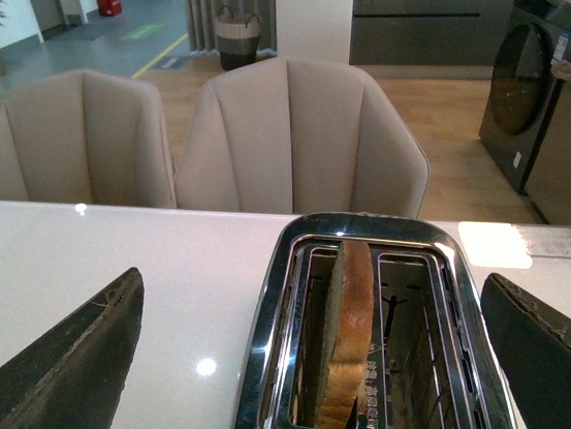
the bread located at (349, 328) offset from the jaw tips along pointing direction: 79mm.
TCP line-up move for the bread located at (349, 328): 30mm to the right and 103mm down.
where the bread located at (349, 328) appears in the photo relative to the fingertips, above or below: Below.
